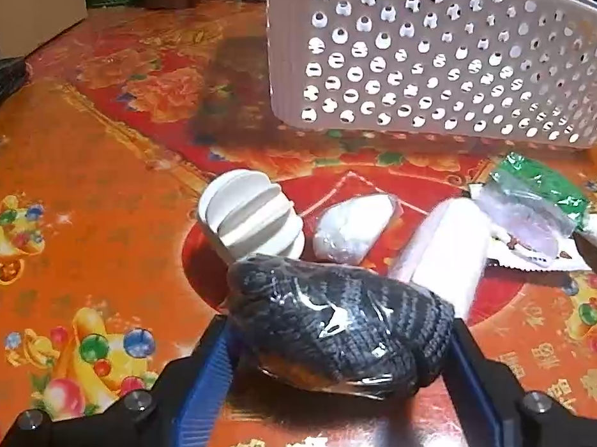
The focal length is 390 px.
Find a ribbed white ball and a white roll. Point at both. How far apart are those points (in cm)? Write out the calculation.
Ribbed white ball: pixel (249, 215), depth ~ 13.3 cm
White roll: pixel (449, 252), depth ~ 14.9 cm
Gap across the image ~ 7.6 cm
Depth gap = 14.9 - 13.3 = 1.6 cm
Total distance = sqrt(gap across the image**2 + depth gap**2) = sqrt(7.6**2 + 1.6**2) = 7.8 cm
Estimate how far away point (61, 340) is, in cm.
12.8
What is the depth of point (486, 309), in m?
0.17
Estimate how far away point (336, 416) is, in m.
0.13
